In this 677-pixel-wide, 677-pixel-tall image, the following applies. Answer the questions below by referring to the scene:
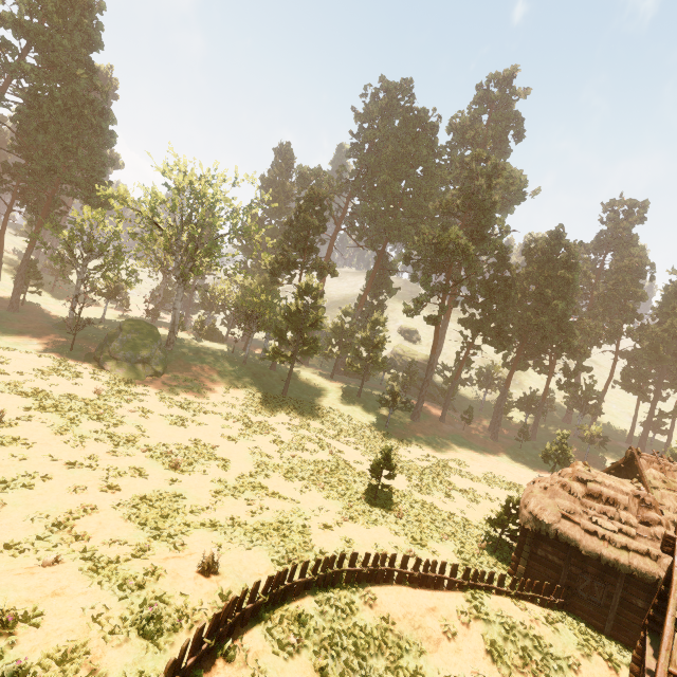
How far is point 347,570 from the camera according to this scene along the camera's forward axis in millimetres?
13289

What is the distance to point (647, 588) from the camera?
591 inches

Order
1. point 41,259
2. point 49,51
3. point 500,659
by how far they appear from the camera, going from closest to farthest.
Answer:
point 500,659, point 49,51, point 41,259

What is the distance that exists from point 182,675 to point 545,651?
14.3 meters

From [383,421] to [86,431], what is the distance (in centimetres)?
2970

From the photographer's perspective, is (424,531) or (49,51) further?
(49,51)

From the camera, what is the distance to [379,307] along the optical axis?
64.6m

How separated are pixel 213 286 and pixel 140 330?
26034 mm

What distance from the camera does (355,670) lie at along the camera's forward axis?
10977 millimetres

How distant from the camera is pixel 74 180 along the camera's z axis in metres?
39.3

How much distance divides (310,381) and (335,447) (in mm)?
17266

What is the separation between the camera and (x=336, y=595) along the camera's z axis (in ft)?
42.3

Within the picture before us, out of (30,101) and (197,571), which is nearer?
(197,571)

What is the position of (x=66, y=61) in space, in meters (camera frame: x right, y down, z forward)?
(-31.99, -32.48, 39.75)

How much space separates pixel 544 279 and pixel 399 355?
3304 cm

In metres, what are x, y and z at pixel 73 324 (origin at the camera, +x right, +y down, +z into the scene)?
(-31.31, -1.69, 40.00)

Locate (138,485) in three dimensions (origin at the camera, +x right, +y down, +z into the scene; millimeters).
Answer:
(-9503, 6945, 16047)

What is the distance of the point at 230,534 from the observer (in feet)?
46.2

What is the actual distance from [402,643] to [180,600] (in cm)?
823

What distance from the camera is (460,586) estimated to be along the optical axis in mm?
15141

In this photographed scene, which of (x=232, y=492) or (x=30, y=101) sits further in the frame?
(x=30, y=101)

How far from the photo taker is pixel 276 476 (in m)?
21.2

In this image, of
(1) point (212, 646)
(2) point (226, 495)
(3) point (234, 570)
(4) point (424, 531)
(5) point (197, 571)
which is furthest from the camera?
(4) point (424, 531)
